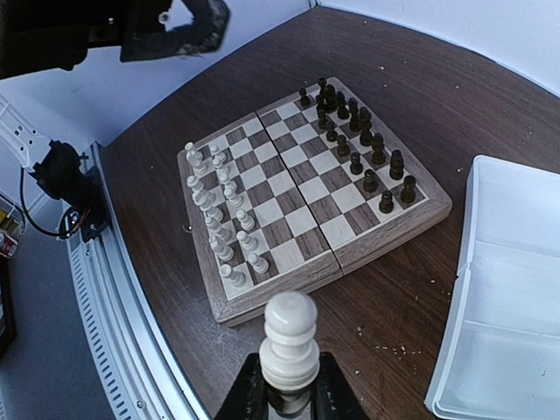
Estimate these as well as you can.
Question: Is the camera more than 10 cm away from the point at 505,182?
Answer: Yep

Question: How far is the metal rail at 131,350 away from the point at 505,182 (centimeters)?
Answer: 50.7 cm

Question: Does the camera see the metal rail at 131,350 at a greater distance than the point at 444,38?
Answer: Nope

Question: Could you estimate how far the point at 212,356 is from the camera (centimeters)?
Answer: 29.5 cm

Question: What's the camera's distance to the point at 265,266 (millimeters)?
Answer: 304 mm

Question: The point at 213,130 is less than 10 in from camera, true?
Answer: Nope

